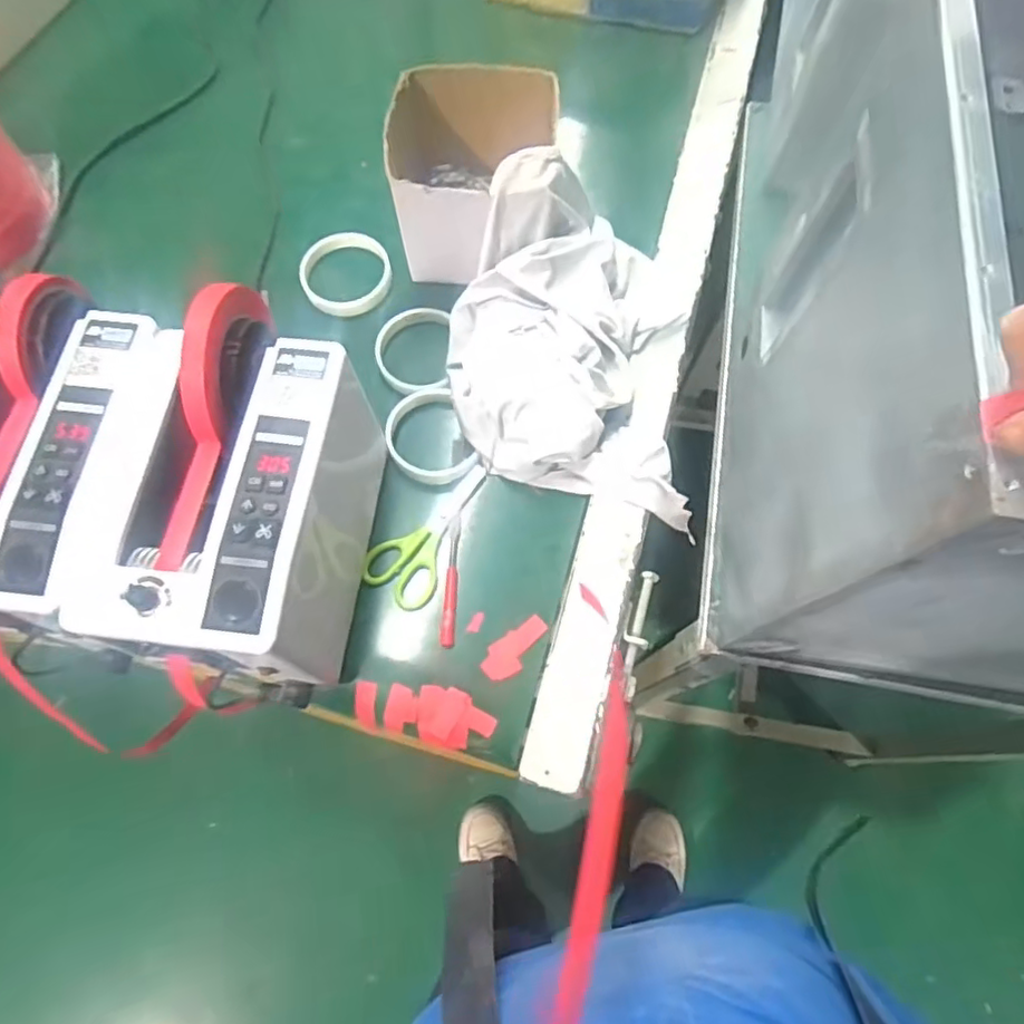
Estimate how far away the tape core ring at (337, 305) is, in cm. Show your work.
Edges: (298, 274), (392, 274)
True size across the view ~ 8.9 cm
Size in the image = 392 - 298 = 94 px
Focal length ~ 680 px
Distance from the camera = focal length * true size / size in the image = 680 * 8.9 / 94 = 64.4 cm
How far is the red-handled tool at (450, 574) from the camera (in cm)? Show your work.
Edges: (454, 517), (445, 648)
True size across the view ~ 10.5 cm
Size in the image = sqrt((454 - 445)**2 + (648 - 517)**2) = 131 px
Distance from the camera = focal length * true size / size in the image = 680 * 10.5 / 131 = 54.5 cm
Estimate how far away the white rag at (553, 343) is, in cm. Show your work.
Edges: (553, 146), (568, 493)
True size across the view ~ 28.3 cm
Size in the image = sqrt((568 - 553)**2 + (493 - 146)**2) = 347 px
Distance from the camera = focal length * true size / size in the image = 680 * 28.3 / 347 = 55.5 cm
